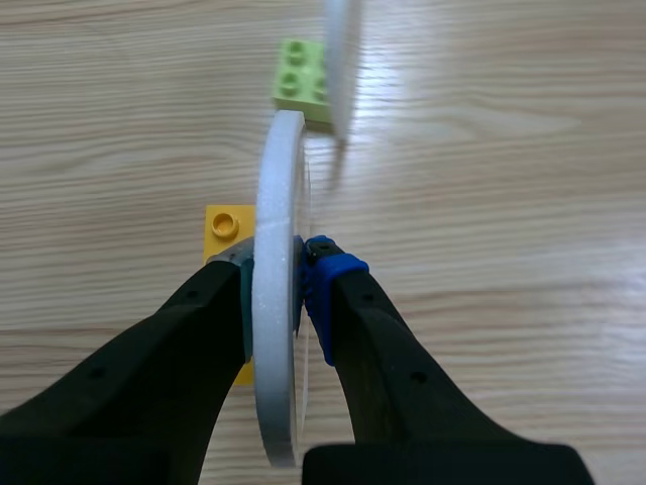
whether the surface at (415, 302) is farther from the viewer than the white round disc at (278, 182)
(A) No
(B) Yes

B

whether the surface at (396, 326) is farther from the viewer than the surface at (16, 75)
(A) Yes
(B) No

B

whether the surface at (293, 237) is farther from the viewer than the surface at (31, 96)
(A) No
(B) Yes

A

For this image, determine the depth of the surface at (400, 17).
(A) 0.158 meters
(B) 0.223 meters

B

Less than 0.4 meters between the lens and the surface at (529, 132)?
(A) No
(B) Yes

B

